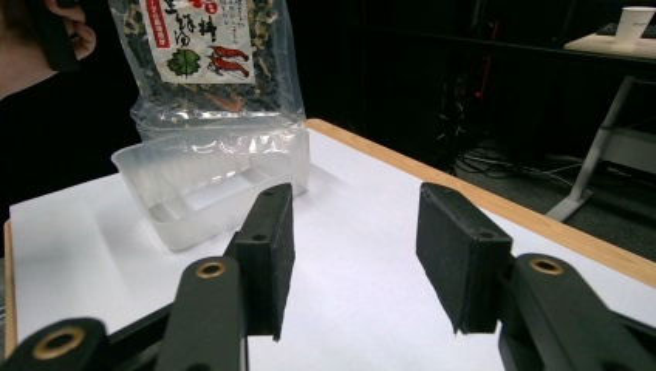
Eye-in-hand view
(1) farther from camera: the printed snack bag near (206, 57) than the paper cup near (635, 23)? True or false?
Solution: False.
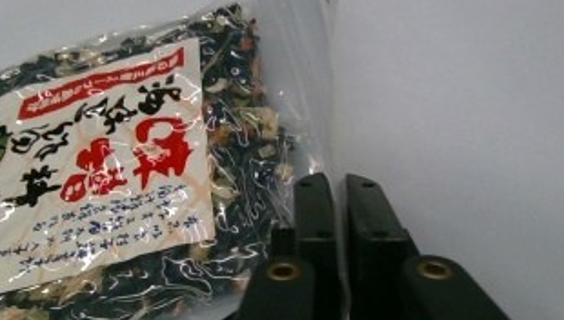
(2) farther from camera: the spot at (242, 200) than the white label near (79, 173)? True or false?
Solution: False.
